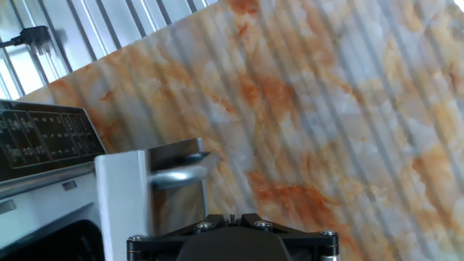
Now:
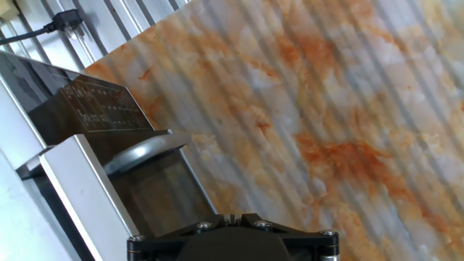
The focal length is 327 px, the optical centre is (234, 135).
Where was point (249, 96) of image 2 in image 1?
[207, 129]
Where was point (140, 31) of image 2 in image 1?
[106, 53]
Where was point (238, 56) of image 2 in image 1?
[199, 89]
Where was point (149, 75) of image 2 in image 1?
[111, 97]
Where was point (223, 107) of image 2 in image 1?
[180, 137]
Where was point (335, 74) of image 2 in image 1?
[291, 117]
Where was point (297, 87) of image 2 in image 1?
[254, 125]
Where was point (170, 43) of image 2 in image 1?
[135, 68]
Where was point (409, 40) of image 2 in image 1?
[367, 92]
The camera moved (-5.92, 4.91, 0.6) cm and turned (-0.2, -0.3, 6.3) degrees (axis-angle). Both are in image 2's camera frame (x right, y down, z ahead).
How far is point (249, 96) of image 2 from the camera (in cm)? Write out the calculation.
In image 1: (207, 129)
Lens distortion: small
Without the rotation = (207, 129) rotated by (0.2, 0.3, -6.3) degrees = (208, 131)
Parallax in x = 208 - 249 = -41 px
Pixels from centre = 208 - 234 = -26 px
Depth = (focal length × move right - pixels from centre × move ahead) / parallax = (327 × (-5.92) - (-26) × 0.6) / (-41) = (-1935.84 - (-15.6)) / (-41) = -1920.24 / (-41) = 46.8 cm
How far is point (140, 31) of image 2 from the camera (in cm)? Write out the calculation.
In image 1: (106, 53)
Lens distortion: small
Without the rotation = (106, 53) rotated by (0.2, 0.3, -6.3) degrees = (100, 66)
Parallax in x = 100 - 140 = -40 px
Pixels from centre = 100 - 234 = -134 px
Depth = (focal length × move right - pixels from centre × move ahead) / parallax = (327 × (-5.92) - (-134) × 0.6) / (-40) = (-1935.84 - (-80.4)) / (-40) = -1855.44 / (-40) = 46.4 cm
